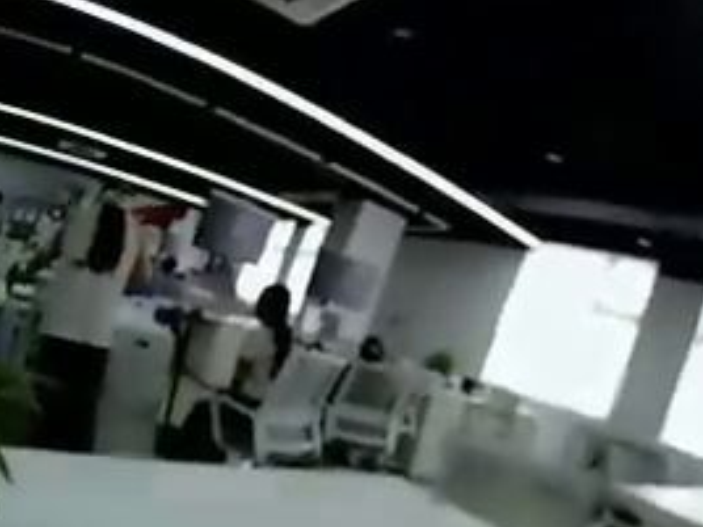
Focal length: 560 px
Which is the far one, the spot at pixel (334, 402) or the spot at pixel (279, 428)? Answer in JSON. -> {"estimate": "spot at pixel (334, 402)"}
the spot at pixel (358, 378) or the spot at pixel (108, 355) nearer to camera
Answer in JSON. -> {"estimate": "spot at pixel (108, 355)"}
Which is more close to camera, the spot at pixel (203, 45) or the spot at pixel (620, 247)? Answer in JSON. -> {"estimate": "spot at pixel (203, 45)"}
